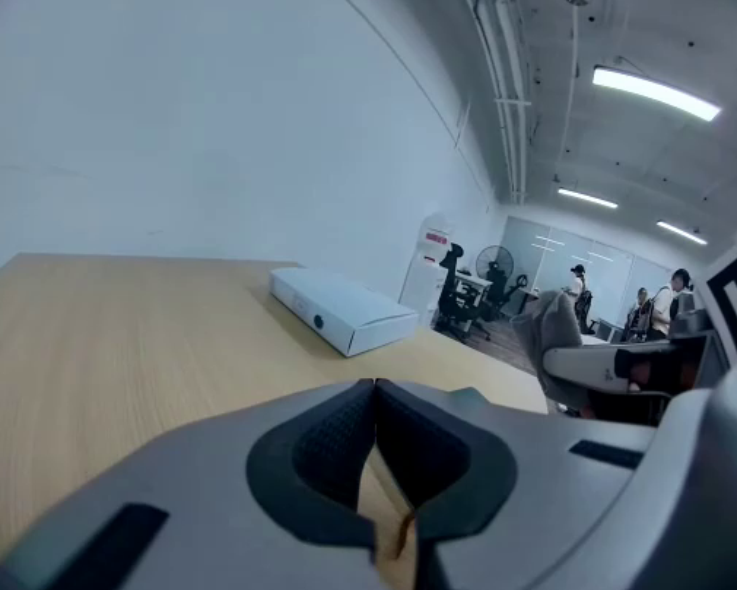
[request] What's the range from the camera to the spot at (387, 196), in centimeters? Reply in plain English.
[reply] That's 141 centimetres.
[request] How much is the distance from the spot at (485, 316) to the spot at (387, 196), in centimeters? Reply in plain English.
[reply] Around 228 centimetres, point to point.
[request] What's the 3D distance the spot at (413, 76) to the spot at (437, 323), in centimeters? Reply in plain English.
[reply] That's roughly 255 centimetres.
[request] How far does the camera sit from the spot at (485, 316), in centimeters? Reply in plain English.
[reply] The depth is 285 centimetres.
